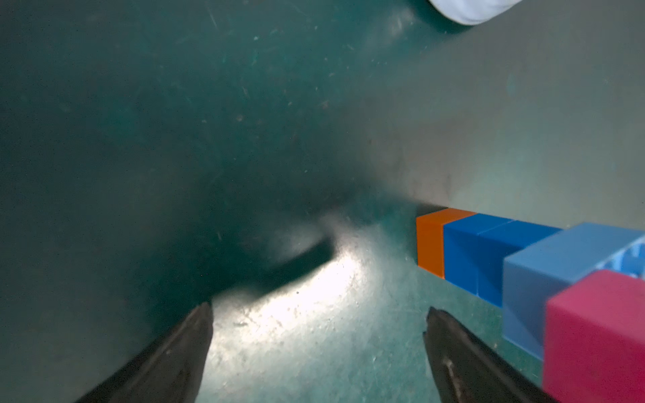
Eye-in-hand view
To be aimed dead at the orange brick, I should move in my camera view up.
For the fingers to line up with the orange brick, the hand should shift 6.4 cm right.
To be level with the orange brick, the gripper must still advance 4.7 cm.
